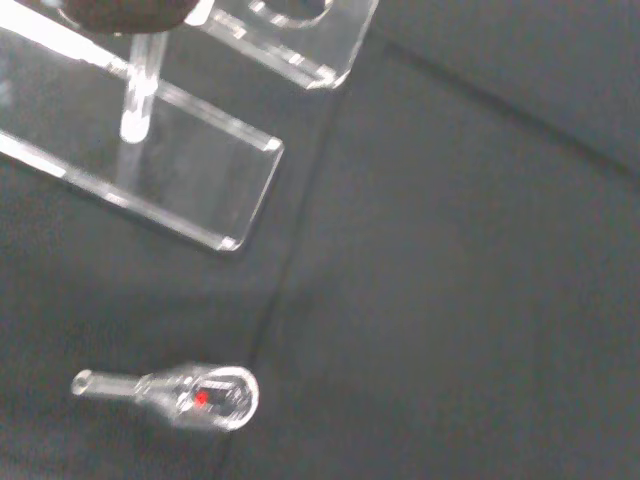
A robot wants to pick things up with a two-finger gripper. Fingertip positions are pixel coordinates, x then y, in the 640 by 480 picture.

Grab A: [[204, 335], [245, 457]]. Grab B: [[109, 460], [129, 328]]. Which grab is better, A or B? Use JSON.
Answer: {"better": "A", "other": "slips"}

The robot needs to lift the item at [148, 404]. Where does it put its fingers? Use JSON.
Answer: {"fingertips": [[191, 440], [204, 358]]}

